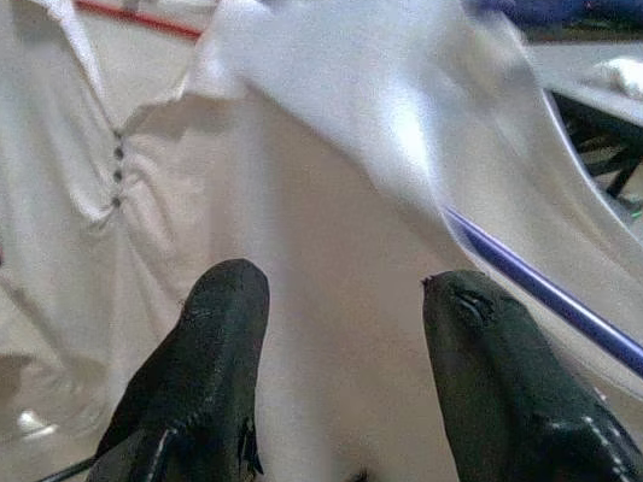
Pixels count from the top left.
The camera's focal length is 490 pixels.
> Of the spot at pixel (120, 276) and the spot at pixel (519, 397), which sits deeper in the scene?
the spot at pixel (120, 276)
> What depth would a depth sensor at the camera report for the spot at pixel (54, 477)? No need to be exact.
846 millimetres
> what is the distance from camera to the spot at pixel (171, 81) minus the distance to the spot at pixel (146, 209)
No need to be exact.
-83 millimetres
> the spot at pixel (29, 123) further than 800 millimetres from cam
no
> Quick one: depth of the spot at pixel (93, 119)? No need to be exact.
457 millimetres
